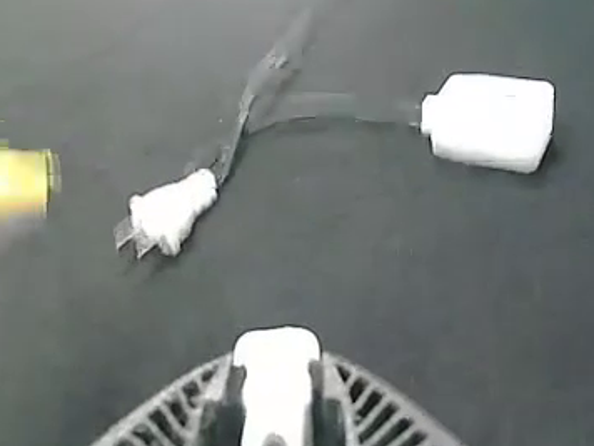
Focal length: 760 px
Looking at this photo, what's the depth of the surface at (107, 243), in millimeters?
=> 313 mm.
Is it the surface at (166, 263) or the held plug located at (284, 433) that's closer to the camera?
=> The held plug located at (284, 433).
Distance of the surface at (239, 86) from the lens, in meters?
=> 0.375 m.
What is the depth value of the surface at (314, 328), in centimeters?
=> 26.6 cm.
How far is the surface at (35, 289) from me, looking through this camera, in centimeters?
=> 30.2 cm.
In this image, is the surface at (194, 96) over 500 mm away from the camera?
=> No.
